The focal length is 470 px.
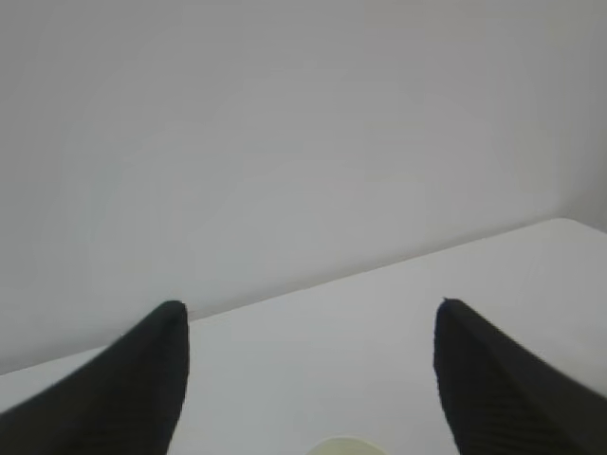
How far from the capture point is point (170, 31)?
0.392 m

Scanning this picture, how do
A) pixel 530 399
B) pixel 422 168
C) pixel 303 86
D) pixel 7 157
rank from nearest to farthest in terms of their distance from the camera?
pixel 530 399, pixel 7 157, pixel 303 86, pixel 422 168

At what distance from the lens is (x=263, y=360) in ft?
1.565

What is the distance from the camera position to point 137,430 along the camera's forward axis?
0.084 metres

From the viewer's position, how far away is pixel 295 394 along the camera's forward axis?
439 mm

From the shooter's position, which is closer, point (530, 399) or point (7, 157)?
point (530, 399)

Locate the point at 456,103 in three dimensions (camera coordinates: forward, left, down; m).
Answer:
(0.589, -0.192, -0.136)

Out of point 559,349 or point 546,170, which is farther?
point 546,170

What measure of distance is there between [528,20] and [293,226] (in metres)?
0.388

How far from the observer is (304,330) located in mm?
521

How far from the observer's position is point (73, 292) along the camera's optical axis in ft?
1.519

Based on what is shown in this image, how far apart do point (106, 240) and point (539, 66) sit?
1.894 ft

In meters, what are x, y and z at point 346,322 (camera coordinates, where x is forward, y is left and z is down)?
(0.535, -0.049, 0.127)

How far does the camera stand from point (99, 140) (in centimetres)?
40.3

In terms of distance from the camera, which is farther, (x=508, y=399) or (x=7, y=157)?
(x=7, y=157)

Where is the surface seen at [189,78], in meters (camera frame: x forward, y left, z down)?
(0.414, 0.101, -0.118)

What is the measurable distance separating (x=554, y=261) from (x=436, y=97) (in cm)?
30.8

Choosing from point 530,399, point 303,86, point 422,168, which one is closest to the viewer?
point 530,399

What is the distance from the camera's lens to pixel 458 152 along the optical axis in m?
0.627

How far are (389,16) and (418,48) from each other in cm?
5.8

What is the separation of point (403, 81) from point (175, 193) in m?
0.283

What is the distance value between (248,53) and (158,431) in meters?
0.387

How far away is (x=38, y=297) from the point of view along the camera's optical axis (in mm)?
448
